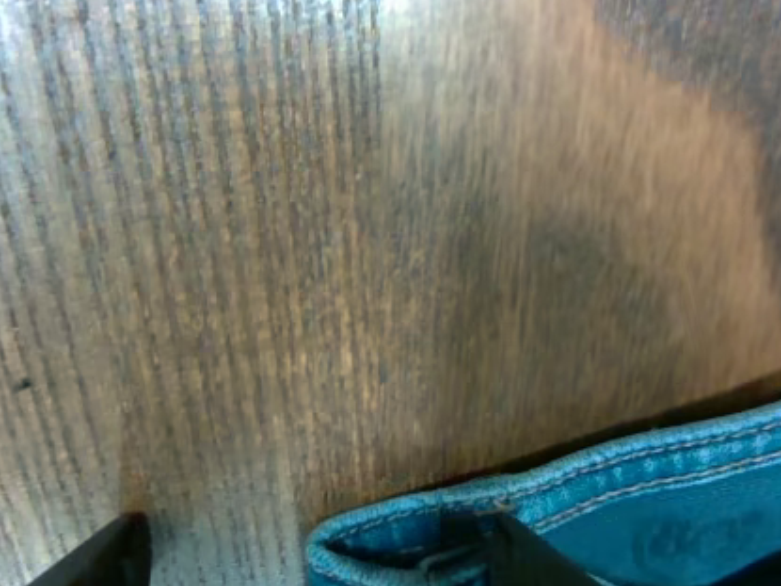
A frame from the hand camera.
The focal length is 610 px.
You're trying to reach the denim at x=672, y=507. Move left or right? right
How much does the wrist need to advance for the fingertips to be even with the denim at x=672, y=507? approximately 0.7 centimeters
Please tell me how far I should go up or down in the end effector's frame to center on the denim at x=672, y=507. 0.1 centimeters up
